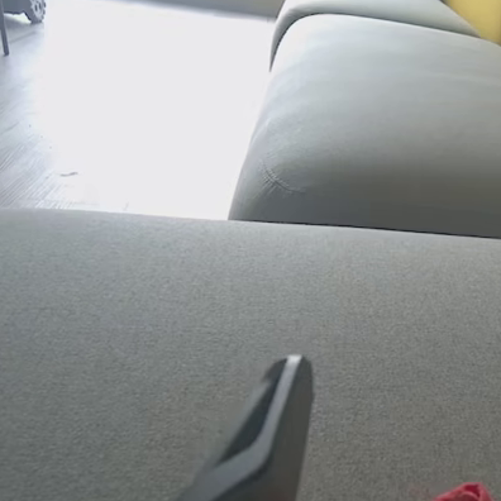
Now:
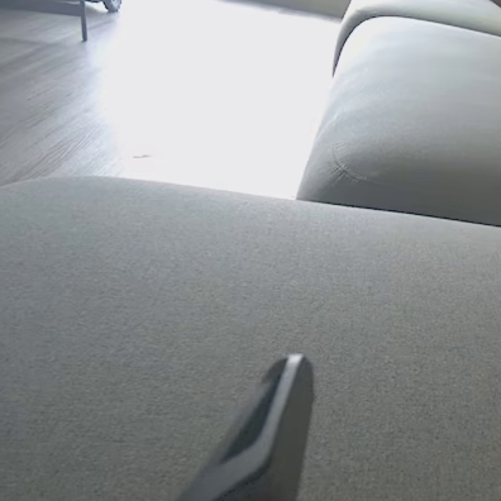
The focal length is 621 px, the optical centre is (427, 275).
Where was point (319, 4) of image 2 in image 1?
[254, 5]
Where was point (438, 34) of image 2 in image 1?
[375, 31]
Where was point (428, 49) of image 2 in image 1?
[364, 47]
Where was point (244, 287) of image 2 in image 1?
[150, 333]
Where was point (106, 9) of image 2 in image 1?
[29, 20]
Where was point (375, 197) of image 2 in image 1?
[309, 210]
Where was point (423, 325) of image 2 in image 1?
[357, 362]
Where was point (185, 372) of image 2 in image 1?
[71, 448]
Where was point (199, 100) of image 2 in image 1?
[131, 111]
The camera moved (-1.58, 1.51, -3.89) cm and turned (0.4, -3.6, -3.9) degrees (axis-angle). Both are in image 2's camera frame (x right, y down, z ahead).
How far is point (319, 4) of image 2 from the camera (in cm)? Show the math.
In image 1: (254, 5)
Lens distortion: small
Corrected for the turn = (254, 5) rotated by (-0.4, 3.6, 3.9) degrees = (314, 4)
Disparity in x = 314 - 319 = -5 px, too small to triangulate
Depth ≈ 308.5 cm
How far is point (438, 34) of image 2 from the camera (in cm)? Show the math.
In image 1: (375, 31)
Lens distortion: small
Corrected for the turn = (375, 31) rotated by (-0.4, 3.6, 3.9) degrees = (431, 35)
Disparity in x = 431 - 438 = -7 px, too small to triangulate
Depth ≈ 125.9 cm
